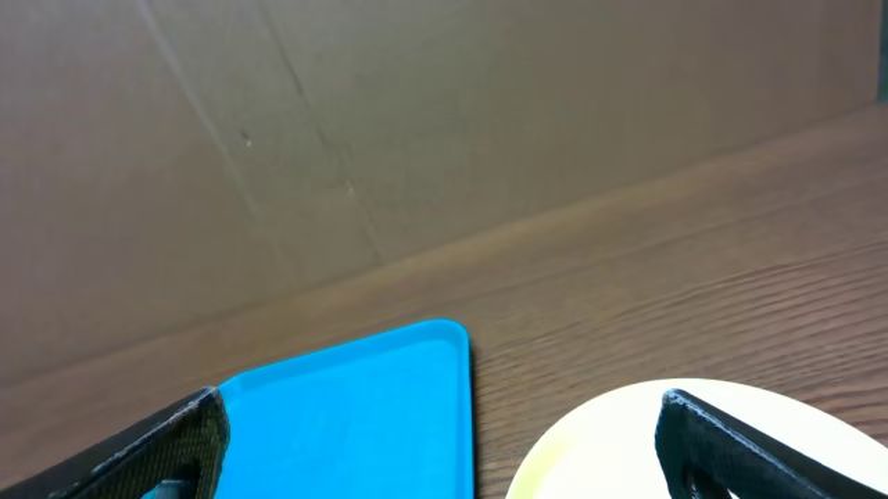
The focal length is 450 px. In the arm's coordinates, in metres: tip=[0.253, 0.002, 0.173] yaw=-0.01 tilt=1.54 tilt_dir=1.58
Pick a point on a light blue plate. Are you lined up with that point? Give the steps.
Light blue plate: at (350, 415)
Going straight down, the gripper lands: below the picture
Gap right in the picture ≈ -0.154 m
Gap up in the picture ≈ 0.211 m
Picture right, in the arm's axes = (cos(yaw), sin(yaw)) = (cos(-0.01), sin(-0.01)) = (1.000, -0.010)
Picture up, in the arm's axes = (-sin(yaw), cos(yaw)) = (0.010, 1.000)
Move = gap right × picture right + gap up × picture up = -0.154 × (1.000, -0.010) + 0.211 × (0.010, 1.000) = (-0.152, 0.213) m
New position = tip + move = (0.253, 0.002) + (-0.152, 0.213) = (0.101, 0.215) m
Length of the move = √((-0.152)² + 0.213²) = 0.262 m
Lined up (within 0.02 m)? 0.262 ≥ 0.02, so no
